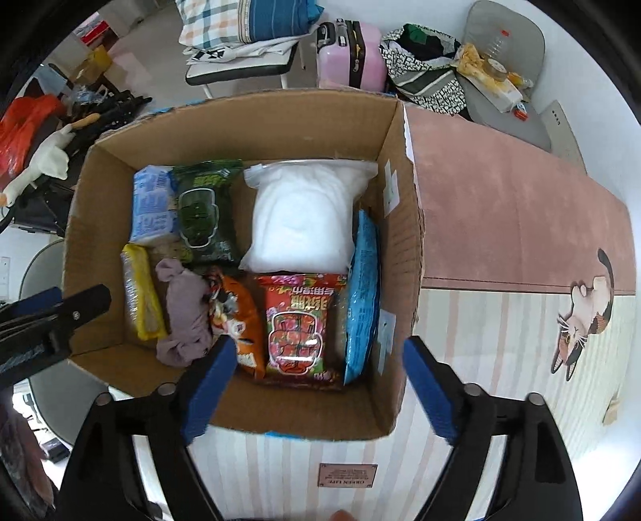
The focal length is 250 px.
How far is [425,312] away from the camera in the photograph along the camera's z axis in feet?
0.77

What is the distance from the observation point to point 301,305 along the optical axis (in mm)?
201

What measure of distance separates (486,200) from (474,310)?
0.434ft

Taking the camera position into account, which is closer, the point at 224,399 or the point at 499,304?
the point at 224,399

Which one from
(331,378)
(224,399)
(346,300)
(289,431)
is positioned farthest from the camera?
(346,300)

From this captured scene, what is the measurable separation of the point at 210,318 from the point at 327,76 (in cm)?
78.3

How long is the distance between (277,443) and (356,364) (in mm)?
146

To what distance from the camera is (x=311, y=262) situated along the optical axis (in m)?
0.19

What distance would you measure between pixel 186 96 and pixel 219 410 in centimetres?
160.4

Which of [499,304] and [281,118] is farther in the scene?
[499,304]

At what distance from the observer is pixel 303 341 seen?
0.643 ft

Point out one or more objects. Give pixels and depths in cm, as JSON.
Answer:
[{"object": "pink suitcase", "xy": [353, 60], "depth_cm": 53.6}, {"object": "blue packet", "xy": [362, 292], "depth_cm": 20.1}, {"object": "cardboard box", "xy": [405, 209], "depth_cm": 15.7}, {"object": "worktop", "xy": [500, 353], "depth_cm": 22.4}, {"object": "red snack packet", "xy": [298, 320], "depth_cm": 20.0}, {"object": "white pillow-like pack", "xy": [304, 212], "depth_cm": 18.7}]

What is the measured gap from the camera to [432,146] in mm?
246

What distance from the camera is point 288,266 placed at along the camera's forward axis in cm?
19.9

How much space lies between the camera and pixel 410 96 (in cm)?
60.8

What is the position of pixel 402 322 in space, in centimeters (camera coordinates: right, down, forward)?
(5.4, 3.3, 14.9)

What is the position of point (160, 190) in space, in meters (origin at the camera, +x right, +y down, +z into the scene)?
(-0.171, -0.087, 0.219)

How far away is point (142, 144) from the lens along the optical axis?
0.622 feet
